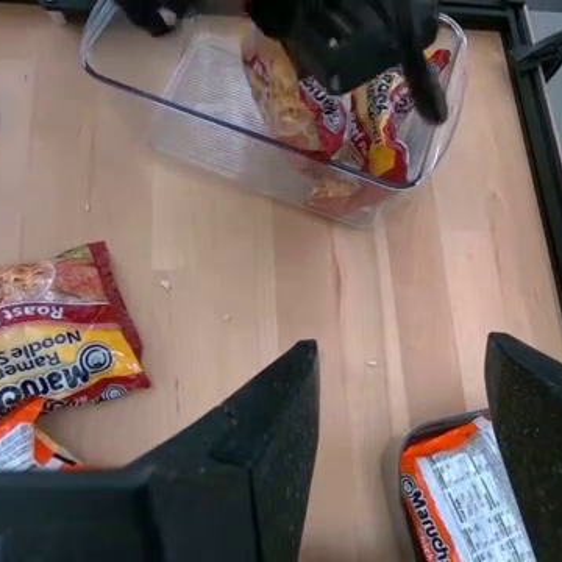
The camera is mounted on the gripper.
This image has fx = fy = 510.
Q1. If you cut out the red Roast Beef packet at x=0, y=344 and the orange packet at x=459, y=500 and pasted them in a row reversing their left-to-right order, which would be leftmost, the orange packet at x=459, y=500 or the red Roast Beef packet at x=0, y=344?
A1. The orange packet

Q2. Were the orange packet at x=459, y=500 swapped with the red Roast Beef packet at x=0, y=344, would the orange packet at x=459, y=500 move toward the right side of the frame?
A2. No

